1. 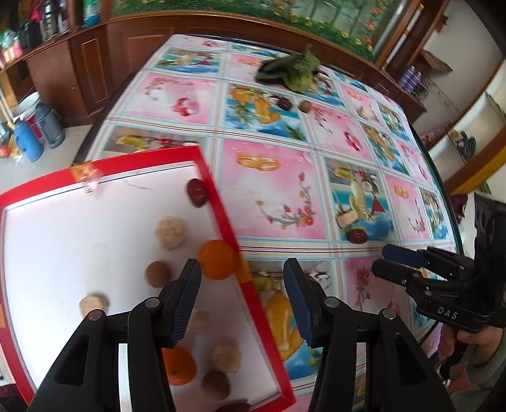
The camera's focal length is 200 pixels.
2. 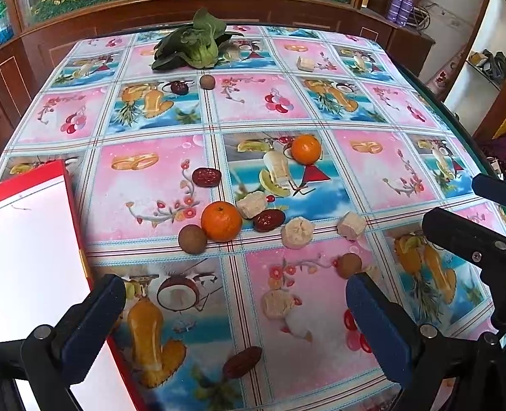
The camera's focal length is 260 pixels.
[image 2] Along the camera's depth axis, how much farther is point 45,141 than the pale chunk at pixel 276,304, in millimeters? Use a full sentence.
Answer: From the viewpoint, point 45,141 is farther than the pale chunk at pixel 276,304 by approximately 74 millimetres.
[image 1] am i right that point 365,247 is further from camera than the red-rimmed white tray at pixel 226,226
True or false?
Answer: true
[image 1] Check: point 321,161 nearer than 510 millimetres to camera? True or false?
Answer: true
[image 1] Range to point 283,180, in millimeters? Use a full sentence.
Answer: In camera coordinates, point 283,180 has a depth of 243 millimetres.
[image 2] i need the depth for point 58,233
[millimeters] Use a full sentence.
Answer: The range from the camera to point 58,233 is 194 millimetres.
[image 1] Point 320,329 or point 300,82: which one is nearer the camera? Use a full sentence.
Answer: Looking at point 320,329 and point 300,82, the camera sits closer to point 320,329.
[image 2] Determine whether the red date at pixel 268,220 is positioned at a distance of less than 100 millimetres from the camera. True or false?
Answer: false
